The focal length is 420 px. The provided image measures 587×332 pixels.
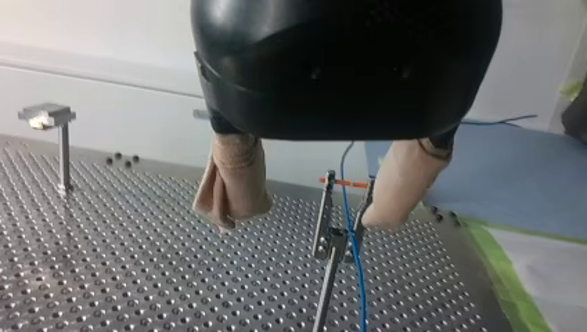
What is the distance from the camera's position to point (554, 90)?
4.163 feet

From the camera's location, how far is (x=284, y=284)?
1.453 feet

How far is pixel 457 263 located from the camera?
1.768ft

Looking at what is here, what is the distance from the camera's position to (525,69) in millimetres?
1244

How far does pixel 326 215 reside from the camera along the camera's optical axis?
0.935 feet

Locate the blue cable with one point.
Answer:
(353,249)

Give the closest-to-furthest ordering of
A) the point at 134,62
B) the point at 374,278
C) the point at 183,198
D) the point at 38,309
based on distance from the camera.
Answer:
the point at 38,309, the point at 374,278, the point at 183,198, the point at 134,62

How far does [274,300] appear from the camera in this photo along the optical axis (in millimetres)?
416

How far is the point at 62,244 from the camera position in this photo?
440 mm

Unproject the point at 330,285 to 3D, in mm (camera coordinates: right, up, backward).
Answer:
(23, -77, -303)

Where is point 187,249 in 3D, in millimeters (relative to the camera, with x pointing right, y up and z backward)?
(-123, -79, -469)

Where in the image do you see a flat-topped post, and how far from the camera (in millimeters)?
(61, 139), 529 millimeters

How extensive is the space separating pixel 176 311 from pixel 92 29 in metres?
1.031

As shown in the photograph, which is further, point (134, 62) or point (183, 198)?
point (134, 62)

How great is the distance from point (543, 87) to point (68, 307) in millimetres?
1355

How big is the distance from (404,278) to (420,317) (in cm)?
6.8

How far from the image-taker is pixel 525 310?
464 mm

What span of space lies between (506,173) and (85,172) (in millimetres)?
842

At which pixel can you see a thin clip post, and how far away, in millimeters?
[331, 240], 291 millimeters

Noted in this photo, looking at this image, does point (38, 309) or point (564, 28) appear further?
point (564, 28)
